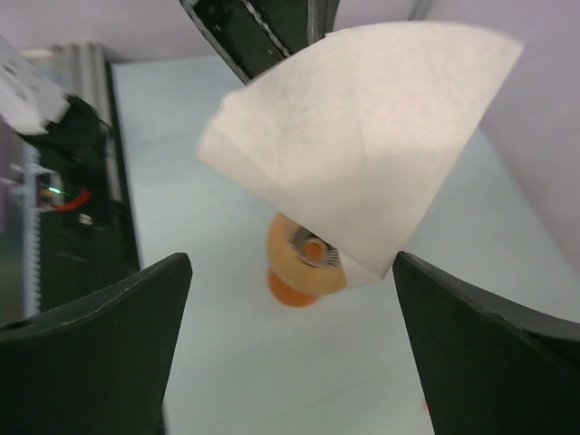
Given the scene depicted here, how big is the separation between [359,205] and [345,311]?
0.43m

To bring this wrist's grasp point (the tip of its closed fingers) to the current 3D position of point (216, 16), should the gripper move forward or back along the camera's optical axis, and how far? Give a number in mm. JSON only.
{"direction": "forward", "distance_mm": 20}

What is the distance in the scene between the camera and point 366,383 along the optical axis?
1.616 ft

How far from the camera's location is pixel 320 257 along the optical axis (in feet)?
1.42

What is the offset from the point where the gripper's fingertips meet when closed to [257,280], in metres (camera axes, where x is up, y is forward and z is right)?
(-0.075, 0.388, -0.054)

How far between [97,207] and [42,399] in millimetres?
547

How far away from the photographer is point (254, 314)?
0.52 metres

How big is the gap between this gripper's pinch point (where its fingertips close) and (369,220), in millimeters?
37

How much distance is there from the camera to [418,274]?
0.397 feet

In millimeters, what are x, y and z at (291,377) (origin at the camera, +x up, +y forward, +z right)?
(-216, 484, -4)

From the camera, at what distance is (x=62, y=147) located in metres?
0.45

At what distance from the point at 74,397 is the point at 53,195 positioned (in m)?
0.58

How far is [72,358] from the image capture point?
71 mm

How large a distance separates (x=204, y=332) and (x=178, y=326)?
38.7 centimetres

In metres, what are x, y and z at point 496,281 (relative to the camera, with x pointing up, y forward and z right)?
(-0.104, 0.589, 0.339)

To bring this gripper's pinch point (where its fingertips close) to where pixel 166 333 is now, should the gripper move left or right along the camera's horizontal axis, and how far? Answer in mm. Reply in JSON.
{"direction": "left", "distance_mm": 43}

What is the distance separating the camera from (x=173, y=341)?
12.9 cm

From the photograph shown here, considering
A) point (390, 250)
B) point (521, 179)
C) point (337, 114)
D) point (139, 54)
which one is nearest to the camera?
point (337, 114)

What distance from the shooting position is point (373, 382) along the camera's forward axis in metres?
0.49

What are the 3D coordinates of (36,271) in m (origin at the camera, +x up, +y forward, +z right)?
(-0.074, 0.497, -0.365)

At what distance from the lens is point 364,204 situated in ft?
0.42

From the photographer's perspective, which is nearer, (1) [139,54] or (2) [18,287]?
(2) [18,287]

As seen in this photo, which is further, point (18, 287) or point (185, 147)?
point (185, 147)

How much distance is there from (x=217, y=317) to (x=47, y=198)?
32.8cm

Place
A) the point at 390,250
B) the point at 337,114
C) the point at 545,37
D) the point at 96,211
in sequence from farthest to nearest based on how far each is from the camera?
the point at 545,37, the point at 96,211, the point at 390,250, the point at 337,114

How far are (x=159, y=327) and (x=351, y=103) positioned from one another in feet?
0.31

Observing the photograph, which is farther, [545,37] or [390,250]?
[545,37]
